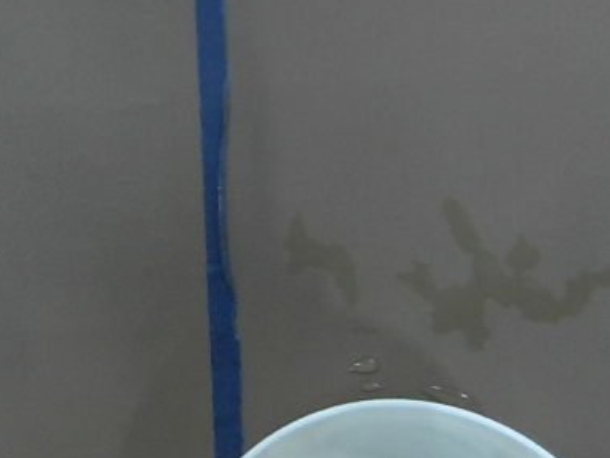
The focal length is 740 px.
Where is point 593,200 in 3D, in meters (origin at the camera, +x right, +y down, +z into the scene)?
(0.088, -0.009, 0.232)

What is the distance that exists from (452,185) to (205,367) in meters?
0.099

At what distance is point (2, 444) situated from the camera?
0.813ft

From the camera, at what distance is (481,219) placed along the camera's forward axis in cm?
23.5

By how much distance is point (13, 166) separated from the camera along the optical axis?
0.811 ft

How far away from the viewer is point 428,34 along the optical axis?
236 millimetres

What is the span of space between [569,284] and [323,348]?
78mm

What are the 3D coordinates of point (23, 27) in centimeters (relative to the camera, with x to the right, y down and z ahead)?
(-9.5, -6.8, 24.7)

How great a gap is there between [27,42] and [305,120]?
9.8cm

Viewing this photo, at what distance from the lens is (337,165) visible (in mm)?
238

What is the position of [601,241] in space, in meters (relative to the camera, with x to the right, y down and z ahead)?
(0.091, 0.004, 0.232)

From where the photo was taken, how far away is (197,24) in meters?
0.242

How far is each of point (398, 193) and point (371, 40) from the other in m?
0.050

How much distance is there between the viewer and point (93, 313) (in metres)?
0.245

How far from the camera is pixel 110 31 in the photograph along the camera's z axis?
24.4cm

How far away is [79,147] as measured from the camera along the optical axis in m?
0.245

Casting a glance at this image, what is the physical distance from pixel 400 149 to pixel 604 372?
0.304 ft

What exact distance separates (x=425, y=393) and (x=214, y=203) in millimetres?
90
